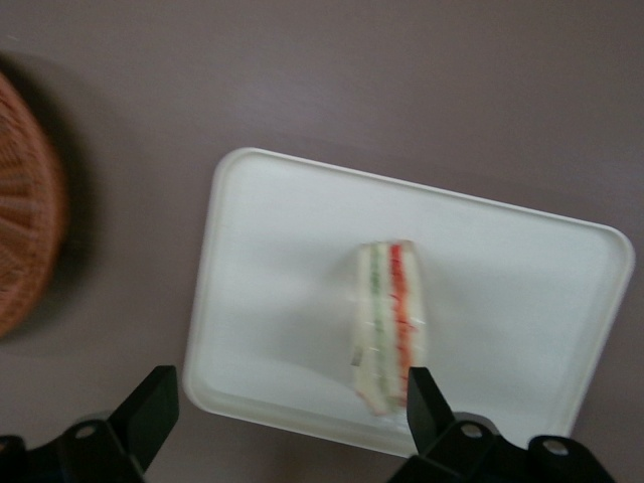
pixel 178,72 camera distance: 35 cm.
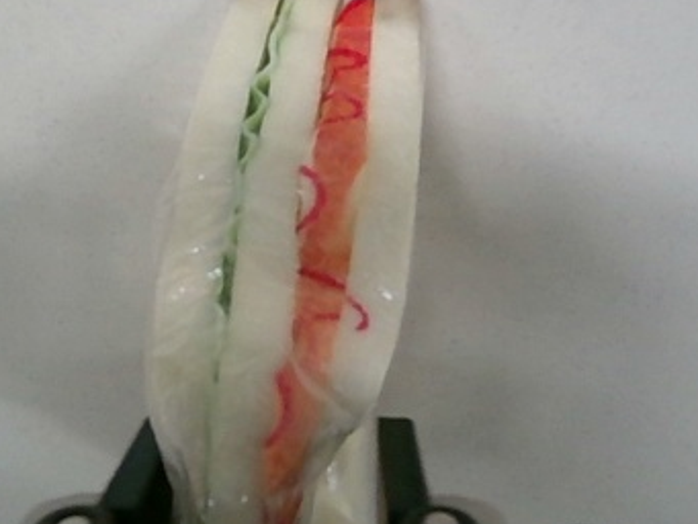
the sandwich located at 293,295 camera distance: 14 cm.
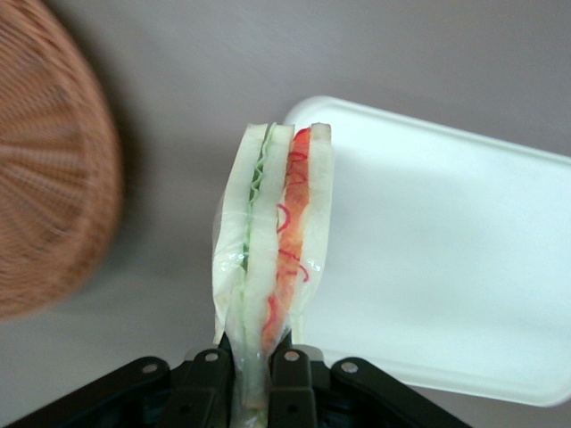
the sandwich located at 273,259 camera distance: 14 cm.
